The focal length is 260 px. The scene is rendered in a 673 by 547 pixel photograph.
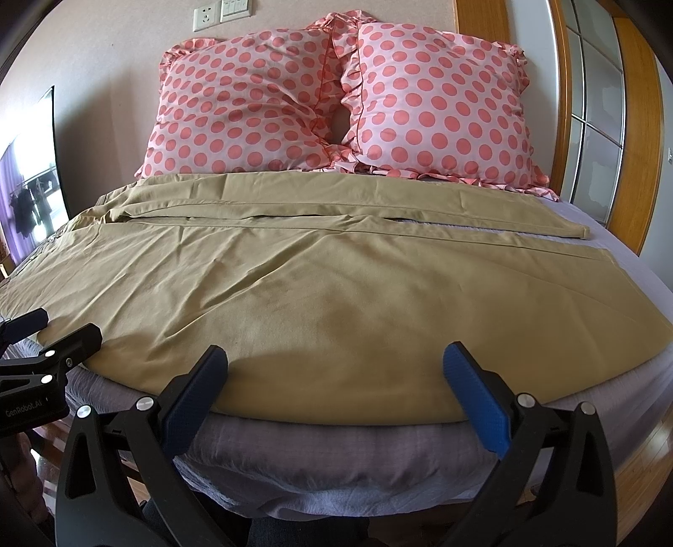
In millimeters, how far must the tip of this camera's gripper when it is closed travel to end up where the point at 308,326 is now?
18

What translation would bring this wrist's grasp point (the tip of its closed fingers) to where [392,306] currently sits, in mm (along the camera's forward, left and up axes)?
(14, -31, 18)

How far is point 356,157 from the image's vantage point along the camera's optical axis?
0.437 m

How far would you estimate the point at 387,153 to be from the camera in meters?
0.403

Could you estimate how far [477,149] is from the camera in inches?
14.37

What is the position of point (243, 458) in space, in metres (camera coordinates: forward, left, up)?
(0.074, 0.035, -0.069)

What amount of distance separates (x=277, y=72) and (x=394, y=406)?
0.590 meters

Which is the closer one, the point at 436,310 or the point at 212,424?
the point at 212,424

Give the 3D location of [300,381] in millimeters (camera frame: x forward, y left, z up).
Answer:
(103, 15, -46)

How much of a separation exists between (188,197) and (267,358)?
295 millimetres

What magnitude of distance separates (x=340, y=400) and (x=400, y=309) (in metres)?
0.066

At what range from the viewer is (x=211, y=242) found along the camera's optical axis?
0.720 feet

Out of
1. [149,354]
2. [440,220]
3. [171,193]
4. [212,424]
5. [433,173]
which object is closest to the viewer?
[212,424]

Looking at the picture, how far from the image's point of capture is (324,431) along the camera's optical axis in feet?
0.281

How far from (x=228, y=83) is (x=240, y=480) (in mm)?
620

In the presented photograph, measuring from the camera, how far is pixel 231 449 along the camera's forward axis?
7.6cm

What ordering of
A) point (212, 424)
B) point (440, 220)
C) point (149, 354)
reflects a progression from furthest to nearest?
1. point (440, 220)
2. point (149, 354)
3. point (212, 424)

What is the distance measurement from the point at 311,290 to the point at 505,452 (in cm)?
13.2

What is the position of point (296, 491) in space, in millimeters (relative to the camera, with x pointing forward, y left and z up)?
(72, 15, -83)

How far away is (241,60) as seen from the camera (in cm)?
39.3

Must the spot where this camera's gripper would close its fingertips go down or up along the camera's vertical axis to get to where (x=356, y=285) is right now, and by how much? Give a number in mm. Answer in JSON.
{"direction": "up", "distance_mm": 29}

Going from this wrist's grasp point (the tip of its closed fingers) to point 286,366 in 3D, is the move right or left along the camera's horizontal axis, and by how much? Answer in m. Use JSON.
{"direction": "left", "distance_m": 0.023}

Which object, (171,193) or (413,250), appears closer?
(413,250)

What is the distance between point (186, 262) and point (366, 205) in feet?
0.619

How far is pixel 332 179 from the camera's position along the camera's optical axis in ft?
1.030

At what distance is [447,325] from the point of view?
5.09 inches
